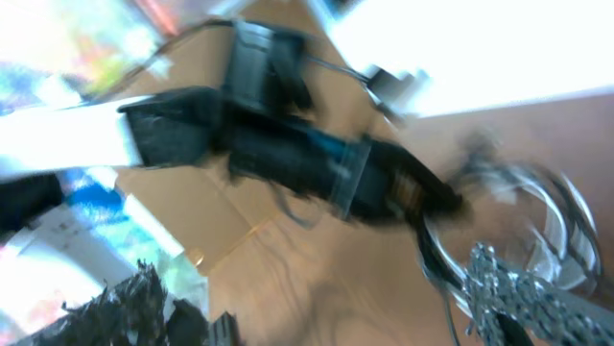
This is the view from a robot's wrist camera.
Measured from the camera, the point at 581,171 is 0.398 metres away.
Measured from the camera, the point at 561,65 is 0.530 metres away.
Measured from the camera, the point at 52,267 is 0.344 metres away.
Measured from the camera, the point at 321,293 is 0.532 metres away.
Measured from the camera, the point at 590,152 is 0.415 metres away.
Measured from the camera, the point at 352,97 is 1.080 metres away.
